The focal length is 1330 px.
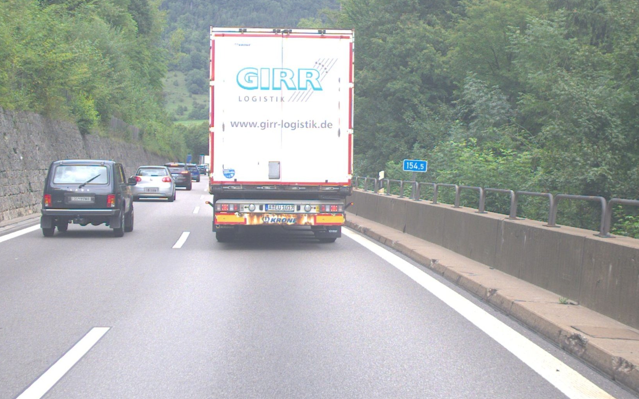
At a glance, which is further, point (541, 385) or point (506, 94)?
point (506, 94)

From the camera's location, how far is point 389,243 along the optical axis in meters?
25.8

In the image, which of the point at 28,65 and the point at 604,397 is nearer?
the point at 604,397

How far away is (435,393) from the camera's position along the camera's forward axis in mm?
9019

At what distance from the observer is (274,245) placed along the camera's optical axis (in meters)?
24.9

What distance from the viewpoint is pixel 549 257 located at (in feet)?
51.5

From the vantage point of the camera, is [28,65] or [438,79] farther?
[438,79]

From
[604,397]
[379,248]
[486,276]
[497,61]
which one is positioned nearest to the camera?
[604,397]

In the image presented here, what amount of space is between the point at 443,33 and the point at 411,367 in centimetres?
6503

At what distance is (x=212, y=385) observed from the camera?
9382 millimetres

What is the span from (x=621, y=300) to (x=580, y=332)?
123 centimetres

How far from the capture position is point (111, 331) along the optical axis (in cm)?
1220

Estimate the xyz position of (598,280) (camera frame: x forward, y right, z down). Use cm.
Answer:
(1337, 280, 81)

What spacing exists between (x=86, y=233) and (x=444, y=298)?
1400cm

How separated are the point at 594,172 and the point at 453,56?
104 ft

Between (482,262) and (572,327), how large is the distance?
8112mm

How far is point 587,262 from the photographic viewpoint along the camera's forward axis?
1390cm

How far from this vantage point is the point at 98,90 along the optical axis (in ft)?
197

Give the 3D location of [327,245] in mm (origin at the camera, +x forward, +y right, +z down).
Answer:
(25102, 146, 860)

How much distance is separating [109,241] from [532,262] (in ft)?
35.9

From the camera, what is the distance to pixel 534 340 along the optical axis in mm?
11839

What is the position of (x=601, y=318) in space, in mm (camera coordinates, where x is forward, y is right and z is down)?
(12604, 2670, 1117)

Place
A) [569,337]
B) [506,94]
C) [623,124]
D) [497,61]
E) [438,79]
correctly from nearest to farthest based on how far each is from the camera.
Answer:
1. [569,337]
2. [623,124]
3. [506,94]
4. [497,61]
5. [438,79]
